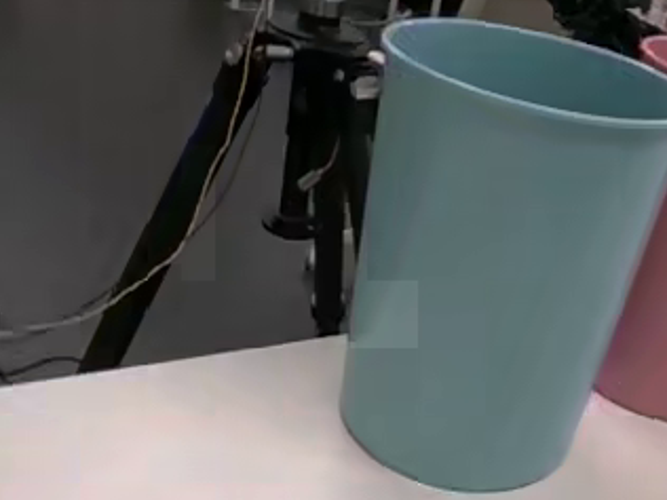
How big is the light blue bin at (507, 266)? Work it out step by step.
Real span ≈ 26.7 cm
Edges: (387, 467), (558, 36)
Apparent span = sqrt((558 - 387)^2 + (467 - 36)^2) = 464 px
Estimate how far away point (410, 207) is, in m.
0.392
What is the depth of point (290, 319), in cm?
219.8
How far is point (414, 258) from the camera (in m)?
0.402
